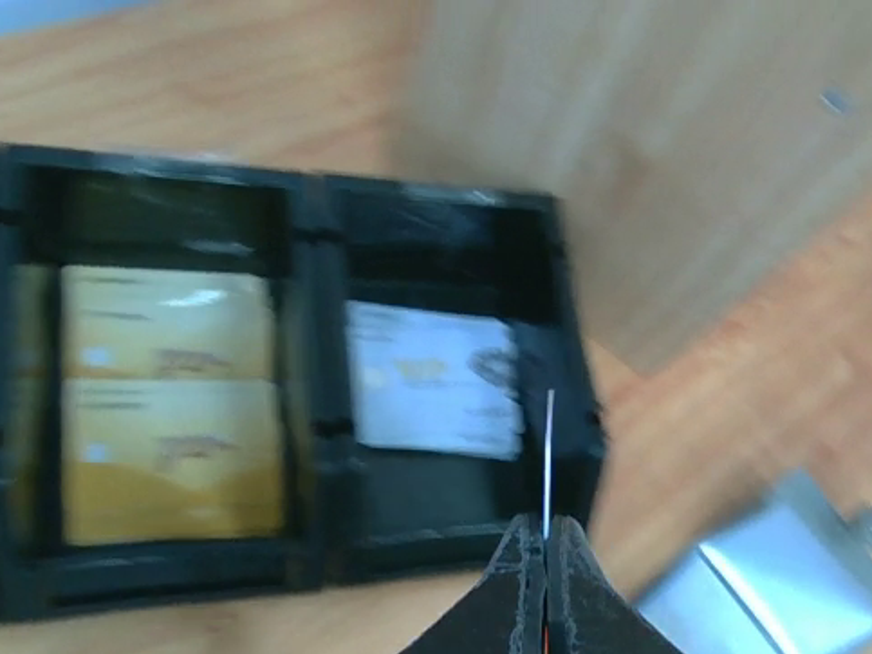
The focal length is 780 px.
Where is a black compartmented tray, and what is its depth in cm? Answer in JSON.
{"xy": [315, 452], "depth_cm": 30.7}
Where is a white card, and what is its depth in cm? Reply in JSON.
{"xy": [434, 380], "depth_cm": 40.7}
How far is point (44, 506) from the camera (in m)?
0.316
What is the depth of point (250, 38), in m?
0.457
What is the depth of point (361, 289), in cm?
41.7
